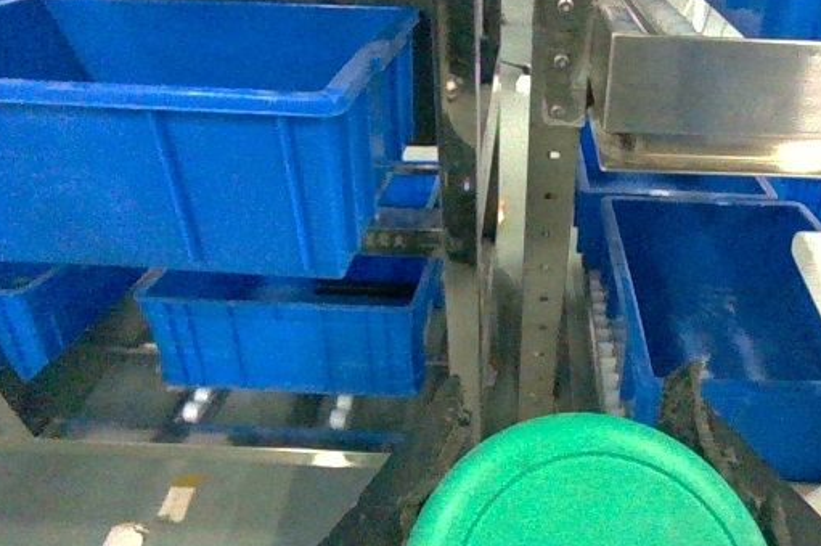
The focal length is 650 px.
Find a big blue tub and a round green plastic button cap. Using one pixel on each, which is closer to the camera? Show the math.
Big blue tub: at (180, 134), depth ≈ 46.5 cm
Round green plastic button cap: at (580, 517), depth ≈ 7.0 cm
Comparison: 7.0 < 46.5
Closer: round green plastic button cap
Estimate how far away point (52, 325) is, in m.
0.95
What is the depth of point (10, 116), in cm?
46.6
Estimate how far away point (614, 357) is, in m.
0.89
